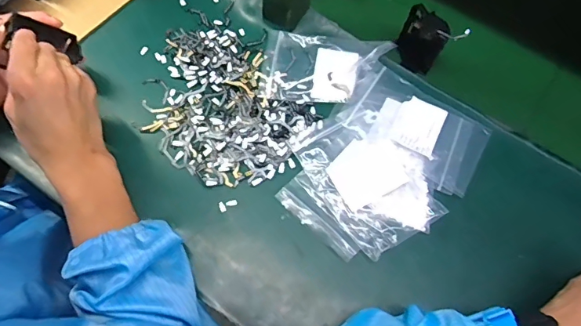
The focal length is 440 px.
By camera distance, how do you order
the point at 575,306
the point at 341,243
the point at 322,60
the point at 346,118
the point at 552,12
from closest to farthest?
the point at 575,306, the point at 341,243, the point at 346,118, the point at 322,60, the point at 552,12

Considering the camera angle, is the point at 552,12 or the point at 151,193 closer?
the point at 151,193

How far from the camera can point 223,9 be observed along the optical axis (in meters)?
0.56

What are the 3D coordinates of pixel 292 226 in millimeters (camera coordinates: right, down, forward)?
(2, 65, 447)

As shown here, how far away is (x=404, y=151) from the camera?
472mm

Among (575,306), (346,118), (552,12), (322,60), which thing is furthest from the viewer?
(552,12)

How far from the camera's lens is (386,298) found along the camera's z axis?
42.0 cm

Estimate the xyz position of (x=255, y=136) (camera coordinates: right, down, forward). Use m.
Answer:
(-0.038, -0.028, 0.476)

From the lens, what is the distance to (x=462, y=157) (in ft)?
1.56

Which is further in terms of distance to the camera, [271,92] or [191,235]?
[271,92]

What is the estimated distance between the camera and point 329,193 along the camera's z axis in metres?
0.45

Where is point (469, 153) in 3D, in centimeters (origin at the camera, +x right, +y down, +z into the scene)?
(19.4, -1.1, 47.8)

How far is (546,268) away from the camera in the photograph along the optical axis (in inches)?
16.72

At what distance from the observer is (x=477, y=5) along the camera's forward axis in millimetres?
821

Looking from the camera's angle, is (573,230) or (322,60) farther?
(322,60)

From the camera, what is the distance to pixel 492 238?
1.443 ft

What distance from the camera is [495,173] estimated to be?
0.47 metres

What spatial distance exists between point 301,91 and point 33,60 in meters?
0.27

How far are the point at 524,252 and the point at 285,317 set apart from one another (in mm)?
244

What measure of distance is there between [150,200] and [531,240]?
0.39 m

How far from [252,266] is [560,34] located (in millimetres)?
709

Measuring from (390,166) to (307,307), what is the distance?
0.17 meters

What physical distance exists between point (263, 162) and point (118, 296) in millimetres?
189
